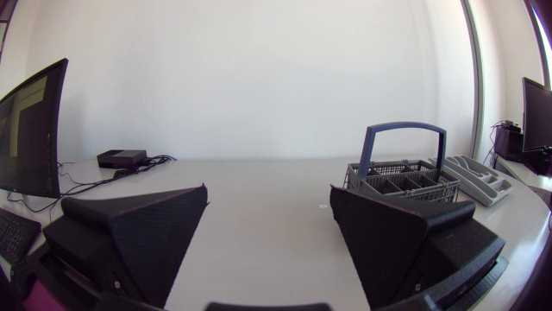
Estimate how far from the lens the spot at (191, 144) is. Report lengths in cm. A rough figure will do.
80 centimeters

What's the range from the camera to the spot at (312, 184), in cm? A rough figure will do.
57 centimeters

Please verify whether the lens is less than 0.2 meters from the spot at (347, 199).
yes

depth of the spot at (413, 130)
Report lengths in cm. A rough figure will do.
81 centimeters

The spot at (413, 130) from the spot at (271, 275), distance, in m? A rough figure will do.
0.97 meters

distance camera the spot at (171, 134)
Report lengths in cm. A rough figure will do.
79 centimeters

